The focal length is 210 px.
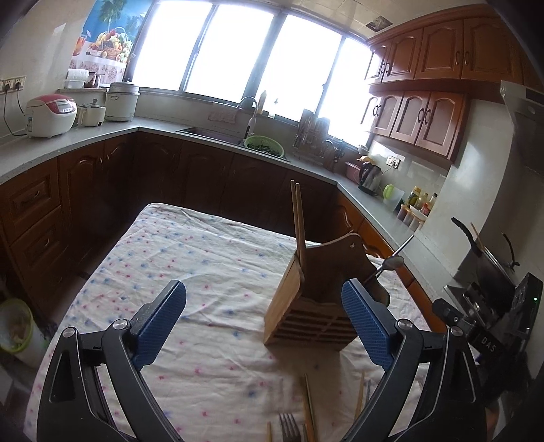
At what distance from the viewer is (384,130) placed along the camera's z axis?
1.283 meters

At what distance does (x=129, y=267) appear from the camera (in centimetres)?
31.0

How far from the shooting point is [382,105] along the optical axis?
132.3cm

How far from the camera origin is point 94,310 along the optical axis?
212 millimetres

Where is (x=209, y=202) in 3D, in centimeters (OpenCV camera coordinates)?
(-36.3, -14.2, 142.9)

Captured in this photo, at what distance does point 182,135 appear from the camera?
1.185m

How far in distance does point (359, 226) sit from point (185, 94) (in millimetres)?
1877

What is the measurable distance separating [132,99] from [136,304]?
1.532m

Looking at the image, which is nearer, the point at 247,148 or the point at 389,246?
the point at 389,246

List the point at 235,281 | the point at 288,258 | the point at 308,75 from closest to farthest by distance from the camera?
1. the point at 235,281
2. the point at 288,258
3. the point at 308,75

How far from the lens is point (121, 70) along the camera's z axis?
1.295 m

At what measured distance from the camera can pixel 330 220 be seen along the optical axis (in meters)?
1.325

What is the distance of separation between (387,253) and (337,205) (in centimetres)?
57.7

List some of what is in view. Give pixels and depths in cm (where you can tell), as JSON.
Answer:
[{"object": "cloth-covered table", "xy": [190, 258], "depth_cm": 38.8}, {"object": "metal spoon", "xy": [391, 264], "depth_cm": 26.1}, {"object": "wooden utensil holder", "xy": [316, 296]}, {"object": "fork", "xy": [289, 427]}]

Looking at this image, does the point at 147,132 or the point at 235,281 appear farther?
the point at 147,132

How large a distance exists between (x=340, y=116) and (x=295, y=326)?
82.78 inches

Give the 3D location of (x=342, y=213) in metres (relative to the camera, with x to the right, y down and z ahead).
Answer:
(0.485, -0.061, 1.199)

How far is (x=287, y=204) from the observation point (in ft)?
4.705
